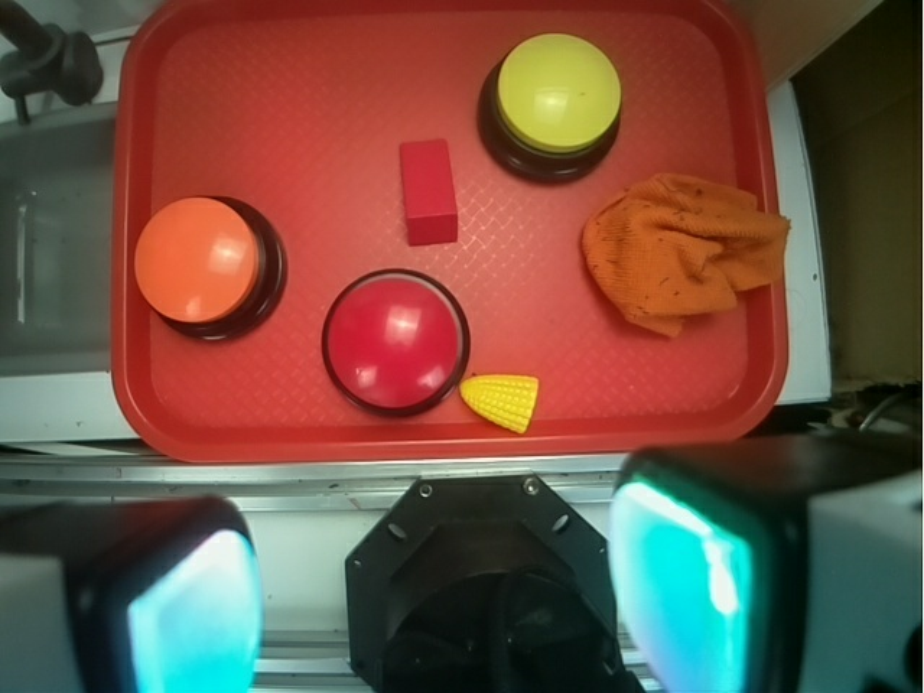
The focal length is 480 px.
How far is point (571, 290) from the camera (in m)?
0.29
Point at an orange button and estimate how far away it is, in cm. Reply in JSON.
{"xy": [198, 260], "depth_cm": 25.7}
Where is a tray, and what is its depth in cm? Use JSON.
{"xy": [433, 433], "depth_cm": 28.3}
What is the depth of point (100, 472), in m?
0.27
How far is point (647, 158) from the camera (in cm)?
29.9
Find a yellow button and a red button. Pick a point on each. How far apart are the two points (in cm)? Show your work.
Yellow button: pixel (556, 96), depth ≈ 26.3 cm
Red button: pixel (391, 338), depth ≈ 25.4 cm
Gap across the image ≈ 16.5 cm
Depth gap = 26.3 − 25.4 = 0.9 cm
Distance = √(gap across the image² + depth gap²) = √(16.5² + 0.9²) = 16.5 cm
